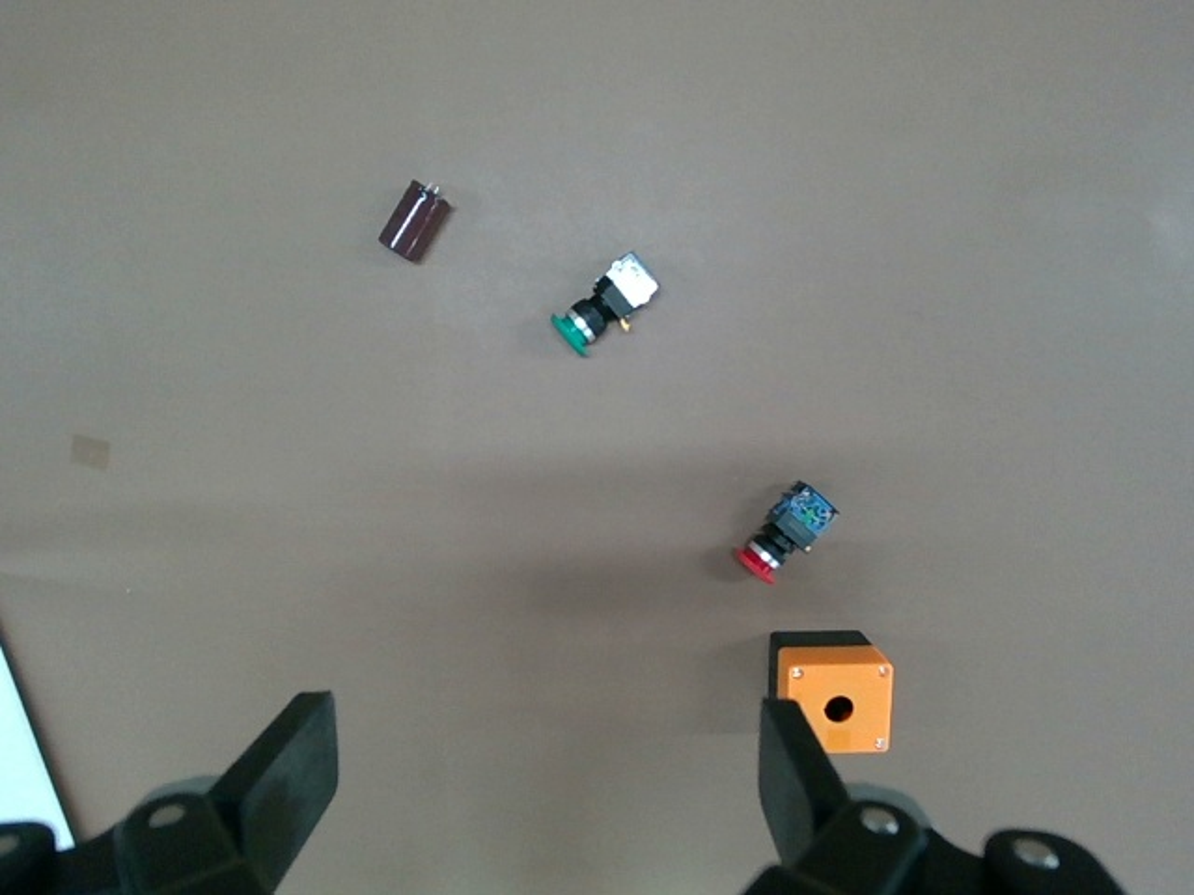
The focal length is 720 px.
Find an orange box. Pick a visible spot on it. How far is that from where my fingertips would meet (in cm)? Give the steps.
Where the fingertips would meet: at (554, 713), depth ~ 16.4 cm
Orange box: at (834, 672), depth ~ 52.6 cm
Forward = object depth - fingertip depth = 52.6 - 16.4 = 36.2 cm
Right of the fingertips ~ 18.1 cm
Down from the fingertips ~ 10.3 cm
Distance = sqrt(forward**2 + right**2 + down**2) = sqrt(36.2**2 + 18.1**2 + 10.3**2) = 41.8 cm
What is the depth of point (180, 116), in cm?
52.7
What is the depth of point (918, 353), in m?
0.551
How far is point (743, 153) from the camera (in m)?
0.529
